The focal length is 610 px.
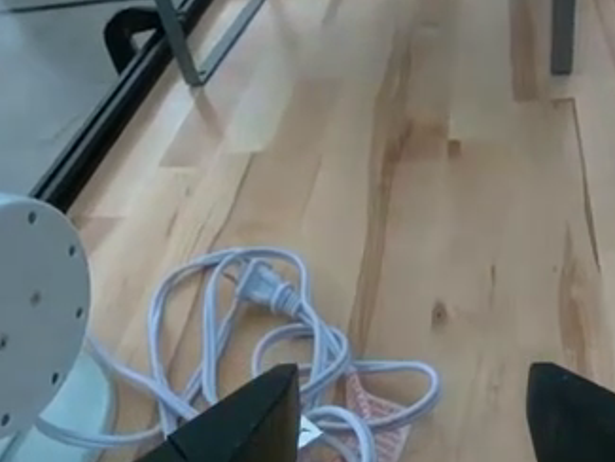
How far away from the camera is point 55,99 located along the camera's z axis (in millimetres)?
2693

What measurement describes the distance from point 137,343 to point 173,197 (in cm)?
13.0

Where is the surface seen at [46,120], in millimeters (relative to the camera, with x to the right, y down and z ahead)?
(-1030, -433, 2566)

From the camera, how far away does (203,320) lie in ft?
1.155

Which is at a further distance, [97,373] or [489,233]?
[489,233]

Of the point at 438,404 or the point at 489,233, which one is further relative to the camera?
the point at 489,233

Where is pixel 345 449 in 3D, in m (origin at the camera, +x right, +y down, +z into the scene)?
(0.014, 0.080, 0.218)

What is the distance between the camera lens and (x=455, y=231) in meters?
0.360

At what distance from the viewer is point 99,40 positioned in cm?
303.4

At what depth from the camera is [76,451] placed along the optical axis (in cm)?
29.5

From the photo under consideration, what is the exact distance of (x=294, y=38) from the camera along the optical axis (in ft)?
1.954

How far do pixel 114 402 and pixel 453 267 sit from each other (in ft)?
0.637

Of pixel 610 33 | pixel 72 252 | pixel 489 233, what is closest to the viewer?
pixel 72 252

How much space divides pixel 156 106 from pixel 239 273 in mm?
254

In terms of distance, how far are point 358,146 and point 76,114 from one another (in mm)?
2338

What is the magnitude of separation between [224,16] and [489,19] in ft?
0.908

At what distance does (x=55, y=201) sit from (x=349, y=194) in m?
0.214

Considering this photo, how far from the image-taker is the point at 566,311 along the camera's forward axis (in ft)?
0.983

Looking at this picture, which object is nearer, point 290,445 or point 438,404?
point 290,445

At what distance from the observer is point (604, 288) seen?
11.96 inches

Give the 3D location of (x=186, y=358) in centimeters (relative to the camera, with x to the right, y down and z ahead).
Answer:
(-6.5, 7.0, 33.4)

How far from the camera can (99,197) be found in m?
0.469

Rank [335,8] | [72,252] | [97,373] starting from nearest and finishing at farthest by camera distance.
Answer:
1. [72,252]
2. [97,373]
3. [335,8]
